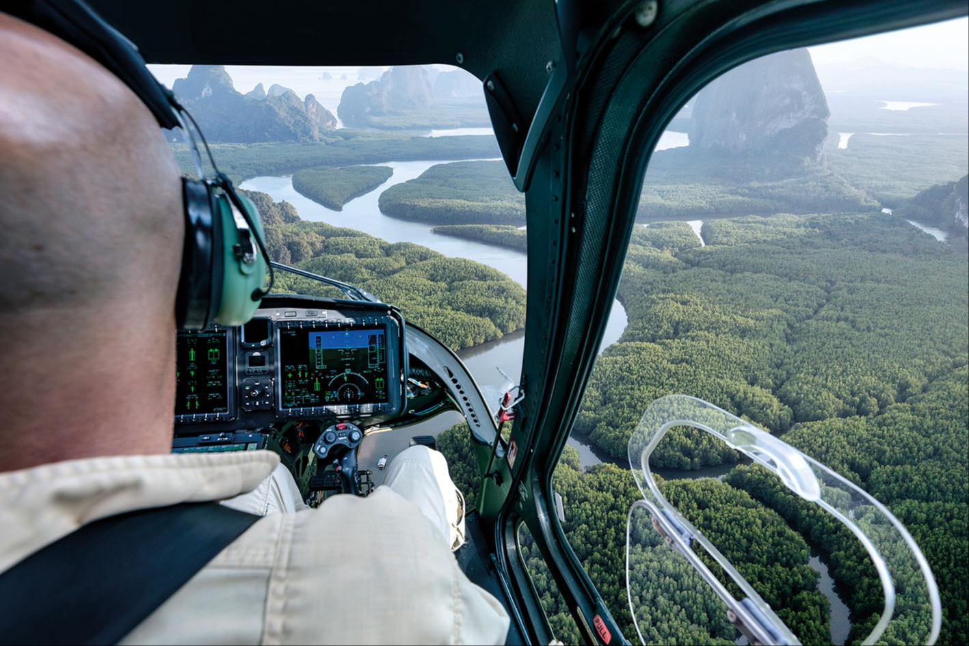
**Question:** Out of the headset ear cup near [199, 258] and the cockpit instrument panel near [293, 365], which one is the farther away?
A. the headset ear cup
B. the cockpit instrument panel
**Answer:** B

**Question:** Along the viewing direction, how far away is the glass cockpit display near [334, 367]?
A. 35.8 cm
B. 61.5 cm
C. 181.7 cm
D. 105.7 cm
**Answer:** D

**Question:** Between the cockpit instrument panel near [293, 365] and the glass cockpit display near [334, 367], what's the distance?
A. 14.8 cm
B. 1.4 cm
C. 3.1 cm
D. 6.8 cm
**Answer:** D

